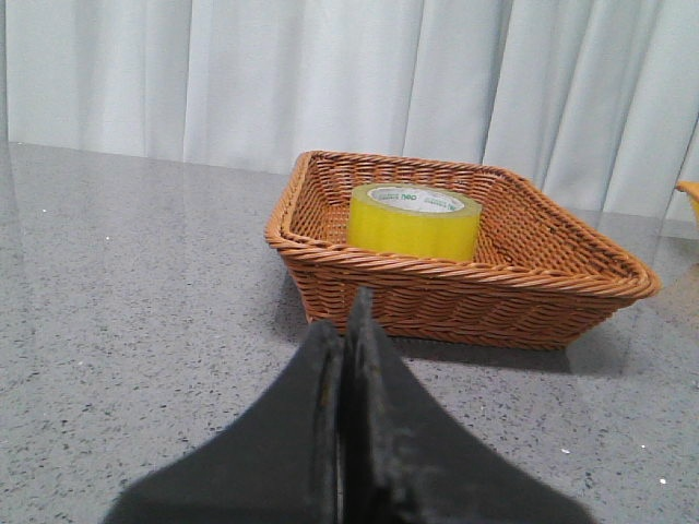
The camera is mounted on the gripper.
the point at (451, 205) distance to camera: 477 mm
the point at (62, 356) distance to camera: 297 mm
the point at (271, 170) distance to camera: 803 mm
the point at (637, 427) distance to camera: 291 mm
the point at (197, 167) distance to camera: 780 mm
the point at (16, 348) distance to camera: 299 mm
